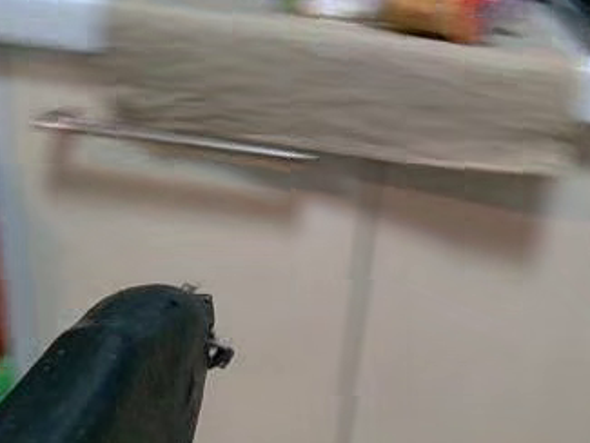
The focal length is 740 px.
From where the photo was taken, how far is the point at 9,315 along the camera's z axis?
0.68 meters

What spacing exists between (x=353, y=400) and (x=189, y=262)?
181mm

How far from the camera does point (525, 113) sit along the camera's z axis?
0.49 m

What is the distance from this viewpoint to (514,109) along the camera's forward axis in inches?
19.23

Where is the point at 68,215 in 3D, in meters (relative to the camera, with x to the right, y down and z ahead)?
(-0.181, -0.005, 0.628)

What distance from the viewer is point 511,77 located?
48.5 cm

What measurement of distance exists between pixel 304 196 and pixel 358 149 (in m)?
0.07

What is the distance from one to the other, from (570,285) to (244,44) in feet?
0.99

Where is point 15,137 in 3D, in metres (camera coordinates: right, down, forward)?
(-0.214, -0.065, 0.610)

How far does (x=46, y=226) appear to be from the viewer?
637mm

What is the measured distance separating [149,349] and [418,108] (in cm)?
44.7

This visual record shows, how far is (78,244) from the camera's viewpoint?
0.64 meters

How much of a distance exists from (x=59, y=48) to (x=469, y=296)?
1.174ft

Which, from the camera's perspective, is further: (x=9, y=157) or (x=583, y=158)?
(x=9, y=157)

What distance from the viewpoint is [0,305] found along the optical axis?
670mm

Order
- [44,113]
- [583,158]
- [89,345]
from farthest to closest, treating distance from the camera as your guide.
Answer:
[44,113] > [583,158] > [89,345]

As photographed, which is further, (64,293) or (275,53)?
(64,293)

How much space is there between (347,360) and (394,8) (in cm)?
28.6

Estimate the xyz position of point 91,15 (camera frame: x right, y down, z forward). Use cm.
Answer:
(-14.2, -14.6, 55.1)

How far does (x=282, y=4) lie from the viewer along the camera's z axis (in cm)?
58.2

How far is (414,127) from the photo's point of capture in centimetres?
51.0

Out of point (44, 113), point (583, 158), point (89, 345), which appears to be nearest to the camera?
point (89, 345)

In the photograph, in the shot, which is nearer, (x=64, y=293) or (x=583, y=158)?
(x=583, y=158)
